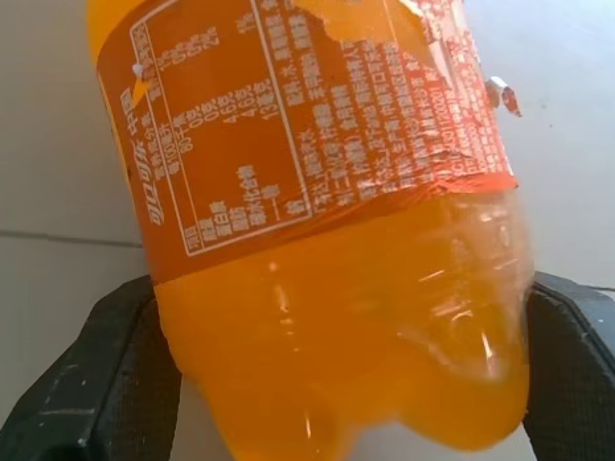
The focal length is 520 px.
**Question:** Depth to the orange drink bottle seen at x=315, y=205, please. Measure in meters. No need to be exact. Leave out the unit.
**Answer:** 0.07

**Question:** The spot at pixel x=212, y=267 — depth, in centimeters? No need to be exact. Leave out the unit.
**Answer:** 7

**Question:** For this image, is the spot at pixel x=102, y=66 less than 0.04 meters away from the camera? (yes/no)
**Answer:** no

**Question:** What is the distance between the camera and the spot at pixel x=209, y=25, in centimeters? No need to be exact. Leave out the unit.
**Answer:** 7

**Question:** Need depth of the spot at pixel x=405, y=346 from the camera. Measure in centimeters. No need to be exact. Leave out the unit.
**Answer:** 7

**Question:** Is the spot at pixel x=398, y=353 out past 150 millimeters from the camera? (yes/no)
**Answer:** no

